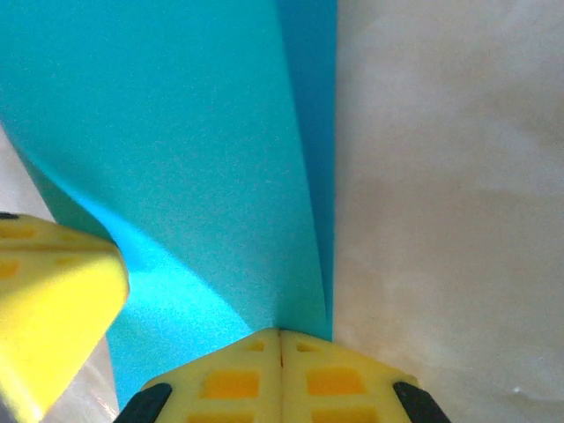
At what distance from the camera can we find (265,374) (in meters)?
0.067

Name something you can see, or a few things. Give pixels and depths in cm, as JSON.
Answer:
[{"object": "paper", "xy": [176, 132], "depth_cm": 7.7}]

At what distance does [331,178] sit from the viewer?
64 mm

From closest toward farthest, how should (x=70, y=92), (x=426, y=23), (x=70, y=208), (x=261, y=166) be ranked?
(x=426, y=23) < (x=261, y=166) < (x=70, y=92) < (x=70, y=208)

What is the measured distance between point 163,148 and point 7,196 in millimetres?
114

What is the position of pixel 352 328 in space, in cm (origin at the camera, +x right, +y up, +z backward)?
(1.5, -2.4, -7.3)

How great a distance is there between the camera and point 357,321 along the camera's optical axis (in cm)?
7.2

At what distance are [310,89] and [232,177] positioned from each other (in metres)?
0.025

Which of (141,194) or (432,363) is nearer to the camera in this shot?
(432,363)

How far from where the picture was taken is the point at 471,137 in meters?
0.050

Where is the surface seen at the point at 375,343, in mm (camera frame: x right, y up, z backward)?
(19, -26, -71)

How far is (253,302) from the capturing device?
86 millimetres

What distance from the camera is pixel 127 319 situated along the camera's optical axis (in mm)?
125

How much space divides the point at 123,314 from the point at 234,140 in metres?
0.088

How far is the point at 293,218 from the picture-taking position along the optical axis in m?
0.070

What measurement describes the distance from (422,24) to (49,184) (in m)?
0.121

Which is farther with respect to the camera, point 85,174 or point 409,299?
point 85,174

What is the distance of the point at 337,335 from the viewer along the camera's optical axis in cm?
7.6
